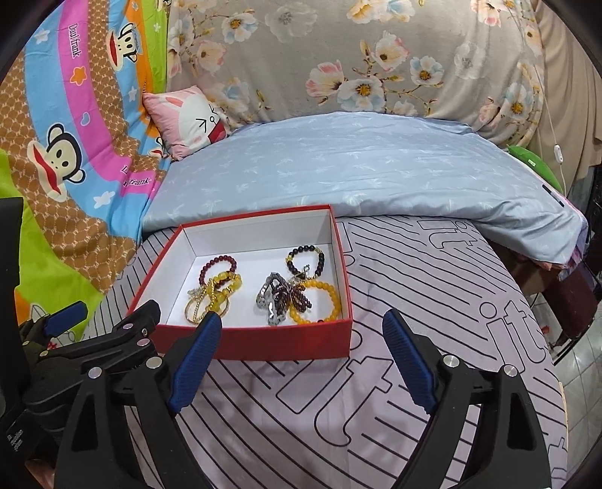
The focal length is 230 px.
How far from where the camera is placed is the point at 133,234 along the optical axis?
0.41 m

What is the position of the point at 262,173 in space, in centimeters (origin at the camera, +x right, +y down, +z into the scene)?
(-9.2, -18.0, 50.3)

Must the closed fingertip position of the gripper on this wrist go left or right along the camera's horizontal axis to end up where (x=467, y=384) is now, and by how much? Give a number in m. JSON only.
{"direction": "right", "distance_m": 0.056}

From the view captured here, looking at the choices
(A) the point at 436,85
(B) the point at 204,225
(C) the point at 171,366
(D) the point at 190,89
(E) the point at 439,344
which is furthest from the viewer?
(D) the point at 190,89

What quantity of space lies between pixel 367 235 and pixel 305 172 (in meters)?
0.22

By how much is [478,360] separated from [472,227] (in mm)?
274

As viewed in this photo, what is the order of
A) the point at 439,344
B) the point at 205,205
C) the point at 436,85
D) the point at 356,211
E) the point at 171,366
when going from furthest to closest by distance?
the point at 436,85 → the point at 205,205 → the point at 356,211 → the point at 439,344 → the point at 171,366

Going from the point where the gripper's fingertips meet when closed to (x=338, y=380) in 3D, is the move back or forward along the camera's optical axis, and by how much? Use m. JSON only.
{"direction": "forward", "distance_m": 0.060}

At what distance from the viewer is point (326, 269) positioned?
301 mm

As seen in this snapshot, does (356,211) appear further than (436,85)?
No

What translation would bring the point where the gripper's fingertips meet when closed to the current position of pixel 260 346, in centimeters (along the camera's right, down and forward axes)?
(-3.7, 4.5, 6.1)

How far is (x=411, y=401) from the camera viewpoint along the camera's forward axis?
15.9 centimetres

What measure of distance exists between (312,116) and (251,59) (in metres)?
0.40

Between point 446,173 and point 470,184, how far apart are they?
0.07m

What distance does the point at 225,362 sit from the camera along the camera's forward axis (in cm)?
21.4

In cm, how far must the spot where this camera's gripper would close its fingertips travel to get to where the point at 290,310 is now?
12.6

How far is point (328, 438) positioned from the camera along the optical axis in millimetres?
148

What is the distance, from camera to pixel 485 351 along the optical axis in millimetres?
172

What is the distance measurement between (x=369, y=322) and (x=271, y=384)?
0.12 meters

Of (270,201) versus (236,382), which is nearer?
(236,382)

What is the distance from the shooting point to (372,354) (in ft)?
0.67

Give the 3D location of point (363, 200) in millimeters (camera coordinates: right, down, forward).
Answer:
(100, -87, 367)

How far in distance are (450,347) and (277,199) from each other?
1.126ft

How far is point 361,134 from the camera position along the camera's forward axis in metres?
0.71

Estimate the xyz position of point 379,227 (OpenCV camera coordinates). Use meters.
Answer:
(0.121, -0.040, 0.355)

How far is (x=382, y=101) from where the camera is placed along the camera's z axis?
87.1 cm
